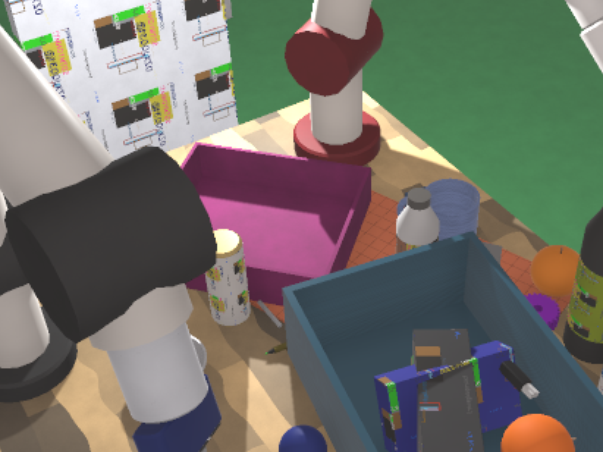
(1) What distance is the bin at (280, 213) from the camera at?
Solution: about 1426 mm
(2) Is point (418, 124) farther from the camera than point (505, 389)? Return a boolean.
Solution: true
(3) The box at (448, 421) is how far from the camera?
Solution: about 1004 mm
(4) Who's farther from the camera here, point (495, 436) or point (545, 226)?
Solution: point (545, 226)
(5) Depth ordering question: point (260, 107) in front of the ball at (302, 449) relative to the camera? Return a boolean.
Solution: false
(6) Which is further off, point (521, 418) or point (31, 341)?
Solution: point (31, 341)
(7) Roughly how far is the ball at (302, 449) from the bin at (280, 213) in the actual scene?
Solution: about 465 mm
